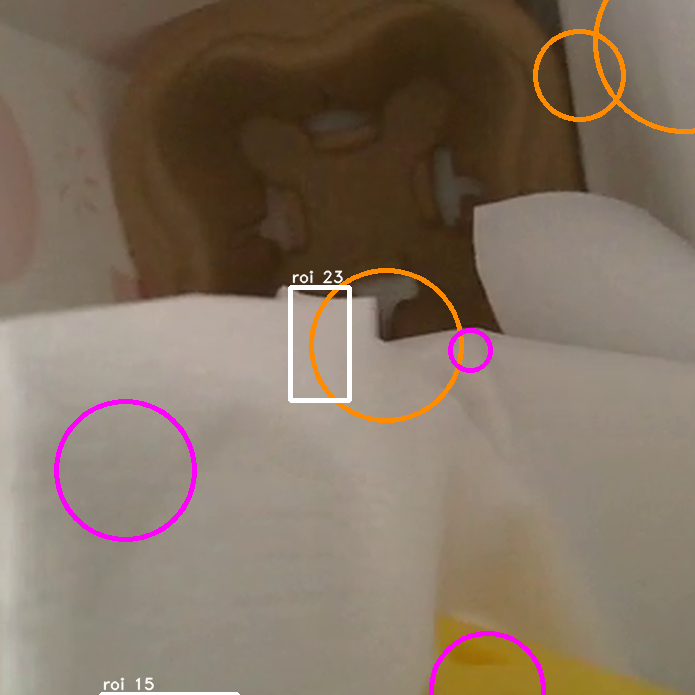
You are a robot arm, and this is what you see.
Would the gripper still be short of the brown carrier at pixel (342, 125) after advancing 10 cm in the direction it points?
yes

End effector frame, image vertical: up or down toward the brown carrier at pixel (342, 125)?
I'd say up.

